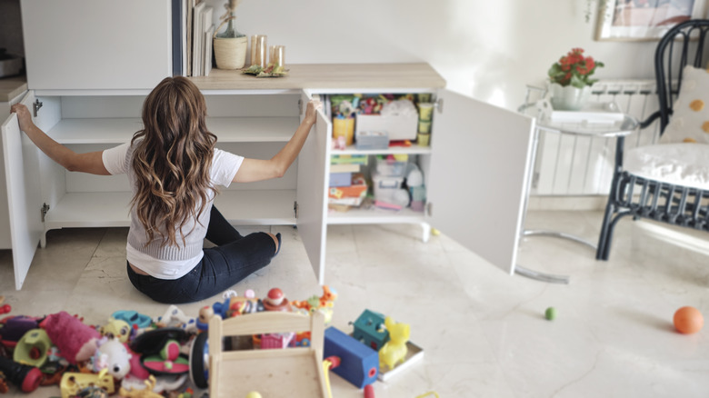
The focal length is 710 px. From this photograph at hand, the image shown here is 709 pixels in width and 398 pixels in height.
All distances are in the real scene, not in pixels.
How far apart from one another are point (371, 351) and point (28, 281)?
4.38 feet

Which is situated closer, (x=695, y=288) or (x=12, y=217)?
(x=12, y=217)

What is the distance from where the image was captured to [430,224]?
2947 millimetres

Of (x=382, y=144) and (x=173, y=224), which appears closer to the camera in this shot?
(x=173, y=224)

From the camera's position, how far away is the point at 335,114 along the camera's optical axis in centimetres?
289

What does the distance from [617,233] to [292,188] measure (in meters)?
1.52

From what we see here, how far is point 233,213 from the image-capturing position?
2.91 meters

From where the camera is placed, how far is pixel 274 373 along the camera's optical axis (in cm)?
180

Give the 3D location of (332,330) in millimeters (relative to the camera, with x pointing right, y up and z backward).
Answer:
(-68, -399, -2143)

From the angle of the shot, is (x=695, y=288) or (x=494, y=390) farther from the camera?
(x=695, y=288)

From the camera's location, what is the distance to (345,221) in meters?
2.95

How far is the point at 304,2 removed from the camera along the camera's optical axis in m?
2.99

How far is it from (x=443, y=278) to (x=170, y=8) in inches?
56.4

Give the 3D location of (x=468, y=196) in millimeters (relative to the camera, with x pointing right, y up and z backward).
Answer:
(433, 9, -2678)

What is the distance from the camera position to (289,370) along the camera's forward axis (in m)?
1.81

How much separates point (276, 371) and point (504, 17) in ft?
6.63

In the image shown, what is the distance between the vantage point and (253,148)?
3.12m

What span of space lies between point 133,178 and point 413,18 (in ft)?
4.84

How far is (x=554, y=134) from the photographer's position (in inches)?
131

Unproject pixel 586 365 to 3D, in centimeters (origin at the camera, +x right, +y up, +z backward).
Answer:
(73, -53, -223)

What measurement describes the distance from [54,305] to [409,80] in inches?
60.9
